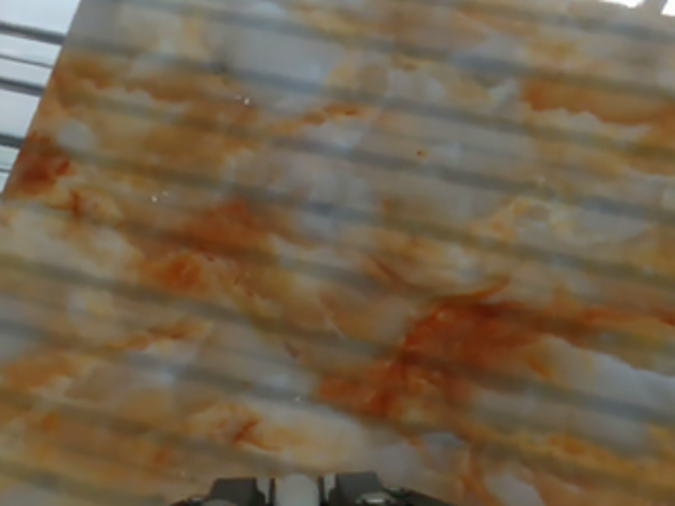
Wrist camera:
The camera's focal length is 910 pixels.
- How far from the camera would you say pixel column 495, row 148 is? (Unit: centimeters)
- The depth is 58.0 cm.
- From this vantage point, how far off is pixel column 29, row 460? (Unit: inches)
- 21.4 in or so.
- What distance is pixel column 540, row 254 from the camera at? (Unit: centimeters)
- The depth is 55.7 cm.
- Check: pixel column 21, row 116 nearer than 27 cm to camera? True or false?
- False.
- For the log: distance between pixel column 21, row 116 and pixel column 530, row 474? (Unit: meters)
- Estimated: 0.401 m.
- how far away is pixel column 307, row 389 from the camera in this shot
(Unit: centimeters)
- About 54.3 cm.
